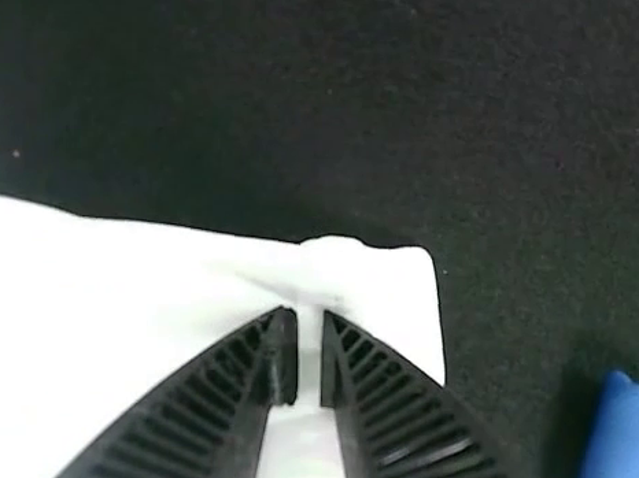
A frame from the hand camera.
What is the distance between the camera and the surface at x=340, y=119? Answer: Its depth is about 15.2 cm.
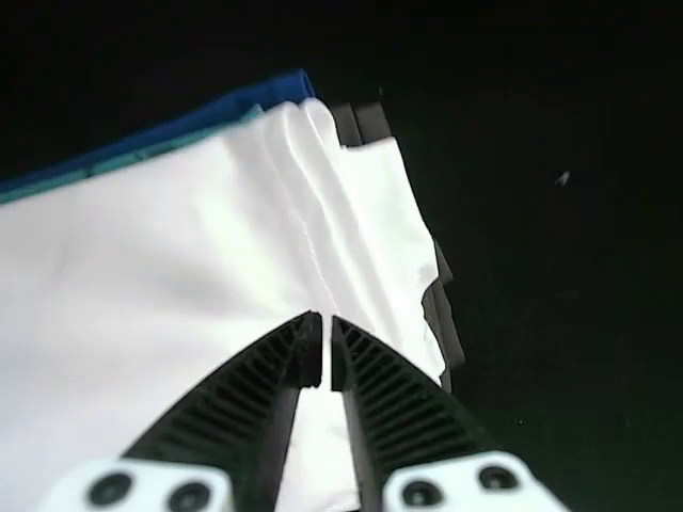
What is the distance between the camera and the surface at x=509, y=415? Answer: Its depth is about 25.7 cm.
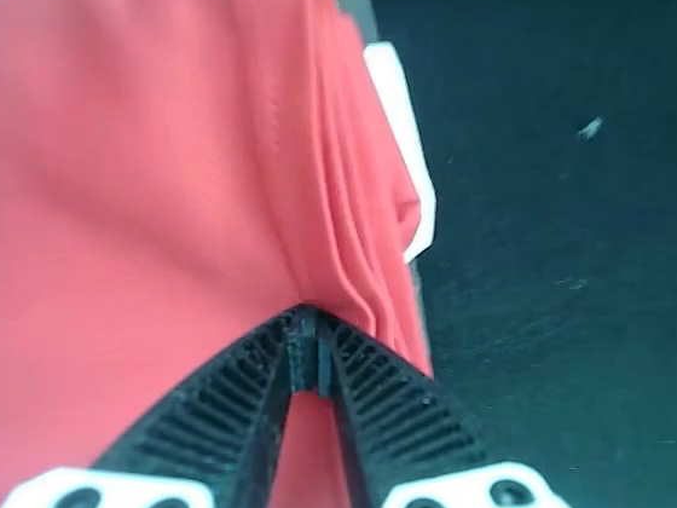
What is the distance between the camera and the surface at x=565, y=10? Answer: Its depth is about 23.2 cm.
